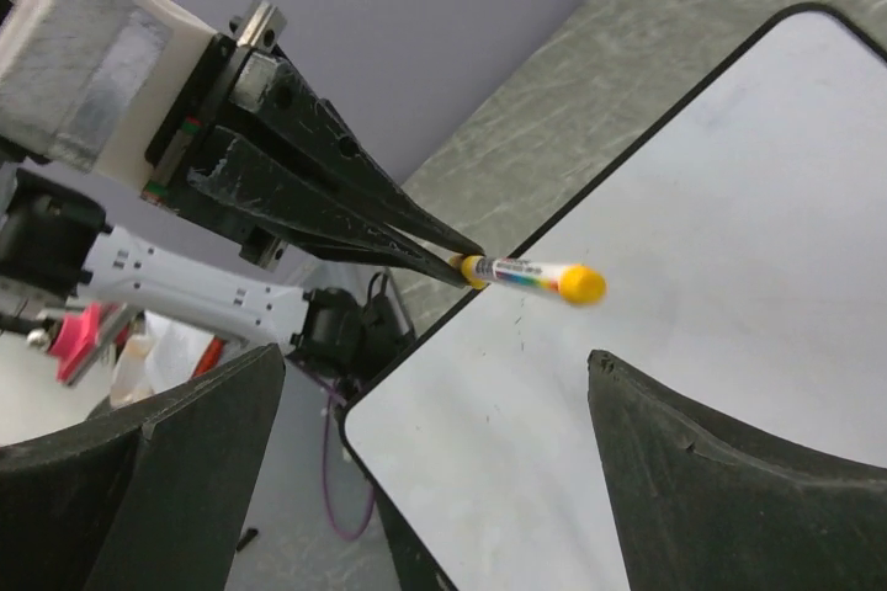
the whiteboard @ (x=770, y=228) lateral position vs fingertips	right by 7 inches
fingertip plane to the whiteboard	6 inches
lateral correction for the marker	right
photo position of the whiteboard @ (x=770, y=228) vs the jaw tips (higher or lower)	higher
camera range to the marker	5 inches
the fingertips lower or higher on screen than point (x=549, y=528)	higher
